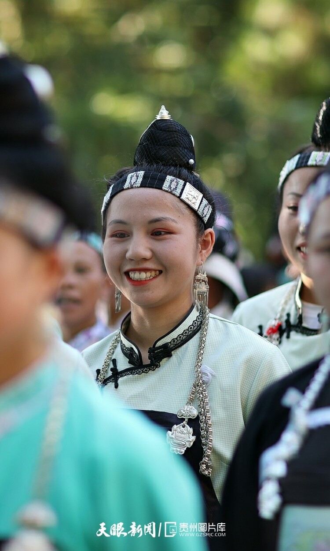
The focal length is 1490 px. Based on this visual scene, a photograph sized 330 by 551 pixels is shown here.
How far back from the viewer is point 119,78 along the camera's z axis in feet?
78.2

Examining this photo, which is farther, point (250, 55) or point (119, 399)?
point (250, 55)

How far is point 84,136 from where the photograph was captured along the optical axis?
73.8ft

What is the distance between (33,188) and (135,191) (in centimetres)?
361

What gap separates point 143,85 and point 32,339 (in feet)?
70.9

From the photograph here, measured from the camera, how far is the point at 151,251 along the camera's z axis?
6.04 meters

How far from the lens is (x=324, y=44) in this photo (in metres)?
27.7

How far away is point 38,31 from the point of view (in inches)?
969

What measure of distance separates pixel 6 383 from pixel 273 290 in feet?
18.1

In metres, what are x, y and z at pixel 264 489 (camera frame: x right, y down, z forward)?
(0.23, 0.50, 3.44)

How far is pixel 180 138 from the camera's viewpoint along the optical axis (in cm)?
678

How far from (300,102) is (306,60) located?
159 centimetres

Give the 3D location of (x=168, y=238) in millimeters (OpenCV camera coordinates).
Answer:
(14, -151, 6117)

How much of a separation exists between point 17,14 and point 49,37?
826 millimetres

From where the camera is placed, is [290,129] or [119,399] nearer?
[119,399]

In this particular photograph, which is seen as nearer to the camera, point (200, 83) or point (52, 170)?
point (52, 170)

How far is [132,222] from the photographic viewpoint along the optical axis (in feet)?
20.2

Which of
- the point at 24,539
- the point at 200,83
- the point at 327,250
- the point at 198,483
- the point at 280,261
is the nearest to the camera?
the point at 24,539

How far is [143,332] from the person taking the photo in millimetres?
6383

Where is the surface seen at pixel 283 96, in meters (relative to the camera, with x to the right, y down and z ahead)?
(2.29, -3.46, 28.75)

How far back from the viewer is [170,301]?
6262 millimetres

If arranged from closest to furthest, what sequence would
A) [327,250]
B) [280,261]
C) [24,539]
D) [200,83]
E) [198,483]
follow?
1. [24,539]
2. [327,250]
3. [198,483]
4. [280,261]
5. [200,83]

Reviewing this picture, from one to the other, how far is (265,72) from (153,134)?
21.7 m
